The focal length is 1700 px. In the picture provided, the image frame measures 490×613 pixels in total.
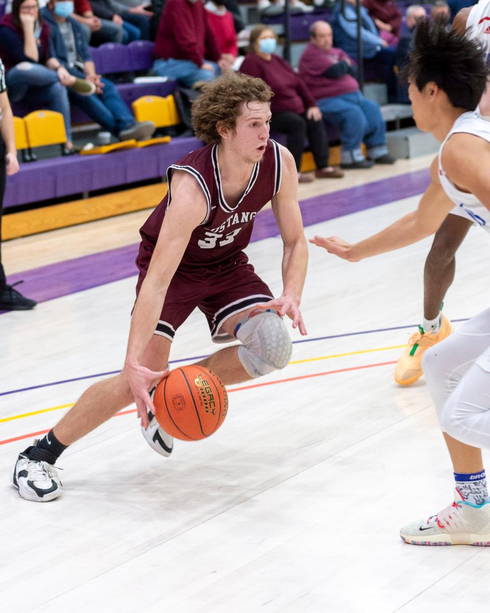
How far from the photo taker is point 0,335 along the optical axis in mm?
9408

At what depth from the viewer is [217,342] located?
255 inches

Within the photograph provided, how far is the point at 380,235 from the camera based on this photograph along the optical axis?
17.6 ft

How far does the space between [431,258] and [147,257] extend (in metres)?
1.48

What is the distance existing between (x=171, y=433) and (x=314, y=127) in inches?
493

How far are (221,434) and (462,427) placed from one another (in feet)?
8.04

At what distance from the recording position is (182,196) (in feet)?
18.2

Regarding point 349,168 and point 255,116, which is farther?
point 349,168

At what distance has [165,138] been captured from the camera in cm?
1597

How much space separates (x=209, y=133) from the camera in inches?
229

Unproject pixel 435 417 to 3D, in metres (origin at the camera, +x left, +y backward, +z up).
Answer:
(-0.75, -6.66, -0.44)

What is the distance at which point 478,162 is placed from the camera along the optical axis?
13.8 feet

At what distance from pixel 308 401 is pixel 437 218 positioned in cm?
217

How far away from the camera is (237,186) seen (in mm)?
5842

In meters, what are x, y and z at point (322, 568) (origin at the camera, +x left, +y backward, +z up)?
(-0.21, -4.68, -0.72)

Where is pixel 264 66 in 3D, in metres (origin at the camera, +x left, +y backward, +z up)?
(-0.20, -17.15, 2.42)

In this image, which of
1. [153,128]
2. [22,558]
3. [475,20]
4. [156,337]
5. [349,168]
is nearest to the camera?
[22,558]

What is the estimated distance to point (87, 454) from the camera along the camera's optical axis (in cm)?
640

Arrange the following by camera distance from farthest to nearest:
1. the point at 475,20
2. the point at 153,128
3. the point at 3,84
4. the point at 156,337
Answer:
the point at 153,128 > the point at 3,84 > the point at 475,20 > the point at 156,337

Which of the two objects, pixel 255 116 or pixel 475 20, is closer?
pixel 255 116

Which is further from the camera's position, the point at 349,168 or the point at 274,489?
the point at 349,168

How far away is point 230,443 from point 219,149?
4.15 ft

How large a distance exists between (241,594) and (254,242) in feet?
27.7
